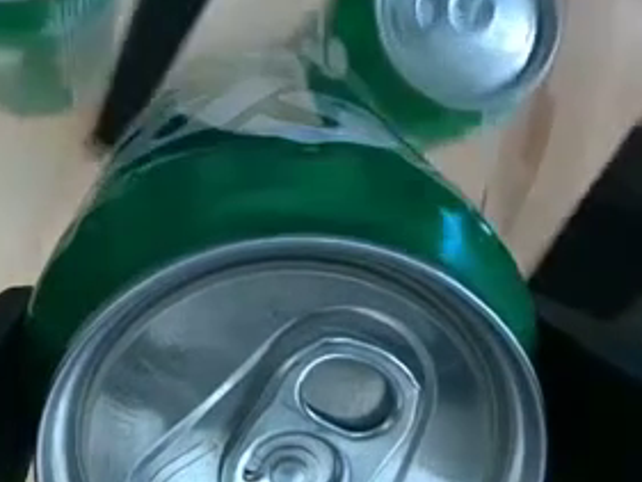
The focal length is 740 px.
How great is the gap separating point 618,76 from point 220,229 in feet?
1.08

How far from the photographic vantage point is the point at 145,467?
85 mm

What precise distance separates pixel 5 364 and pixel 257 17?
0.26 metres

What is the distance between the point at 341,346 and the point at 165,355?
0.02 m

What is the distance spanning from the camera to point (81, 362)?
79mm

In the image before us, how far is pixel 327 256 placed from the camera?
0.08 metres

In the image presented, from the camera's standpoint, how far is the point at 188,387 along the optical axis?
0.274ft

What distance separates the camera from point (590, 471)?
3.55 inches

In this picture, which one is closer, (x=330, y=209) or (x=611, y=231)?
(x=330, y=209)

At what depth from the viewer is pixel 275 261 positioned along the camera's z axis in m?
0.08

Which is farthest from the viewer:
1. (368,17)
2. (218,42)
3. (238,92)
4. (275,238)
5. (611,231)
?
(218,42)

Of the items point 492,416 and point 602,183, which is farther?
point 602,183

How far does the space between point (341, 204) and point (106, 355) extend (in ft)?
0.10

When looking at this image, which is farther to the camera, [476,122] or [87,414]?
[476,122]

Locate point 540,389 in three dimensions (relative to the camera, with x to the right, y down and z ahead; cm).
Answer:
(2.5, 1.7, 9.3)

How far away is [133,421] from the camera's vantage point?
0.274ft

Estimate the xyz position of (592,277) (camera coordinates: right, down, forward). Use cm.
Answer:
(4.9, 0.6, 14.4)

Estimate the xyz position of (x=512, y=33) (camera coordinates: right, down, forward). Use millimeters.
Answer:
(51, -56, 208)

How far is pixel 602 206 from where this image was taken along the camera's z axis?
0.507ft

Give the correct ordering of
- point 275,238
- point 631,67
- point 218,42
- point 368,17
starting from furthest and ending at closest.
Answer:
point 631,67
point 218,42
point 368,17
point 275,238

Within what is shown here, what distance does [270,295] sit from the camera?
0.08 meters

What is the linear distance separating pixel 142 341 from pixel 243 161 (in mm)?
24
